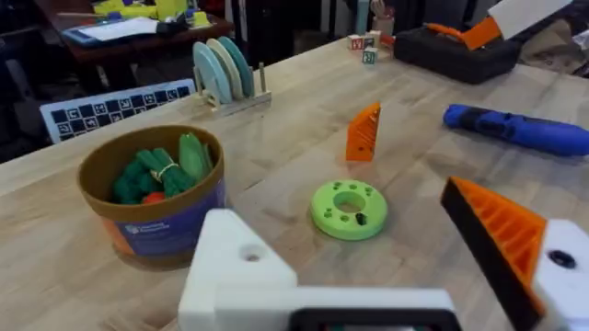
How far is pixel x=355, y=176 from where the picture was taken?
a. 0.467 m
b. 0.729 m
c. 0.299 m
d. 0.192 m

a.

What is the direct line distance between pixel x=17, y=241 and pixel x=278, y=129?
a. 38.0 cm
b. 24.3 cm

a.

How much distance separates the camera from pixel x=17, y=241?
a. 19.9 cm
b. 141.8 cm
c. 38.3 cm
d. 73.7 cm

c.

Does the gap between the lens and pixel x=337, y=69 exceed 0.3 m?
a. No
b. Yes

b.

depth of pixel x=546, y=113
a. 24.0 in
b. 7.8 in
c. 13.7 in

a.

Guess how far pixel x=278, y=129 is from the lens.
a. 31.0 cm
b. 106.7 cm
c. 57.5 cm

c.

